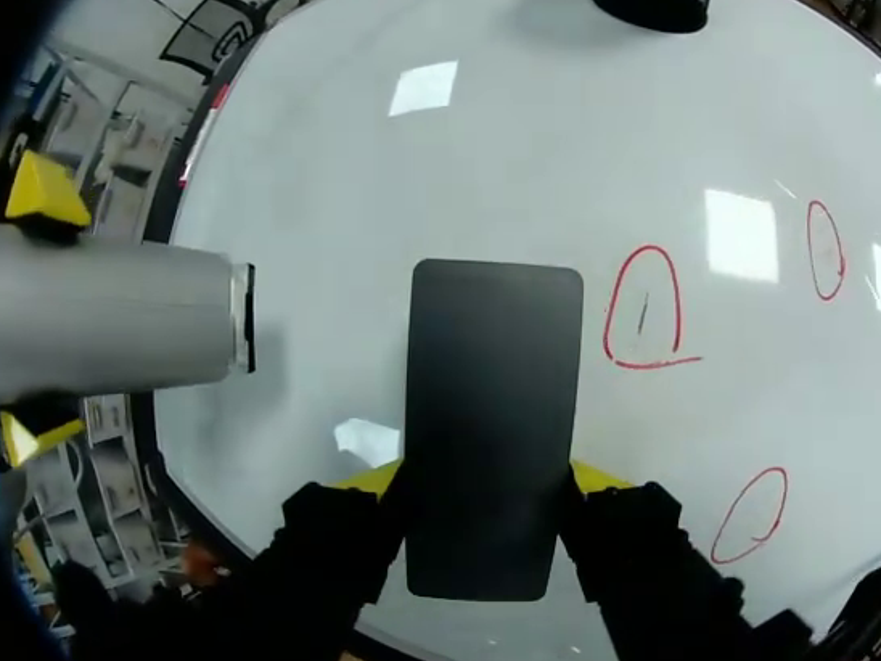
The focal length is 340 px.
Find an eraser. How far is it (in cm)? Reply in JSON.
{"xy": [491, 402], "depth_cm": 8.6}
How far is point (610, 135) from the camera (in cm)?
12.8
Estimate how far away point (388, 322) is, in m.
0.156
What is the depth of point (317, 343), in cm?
16.8
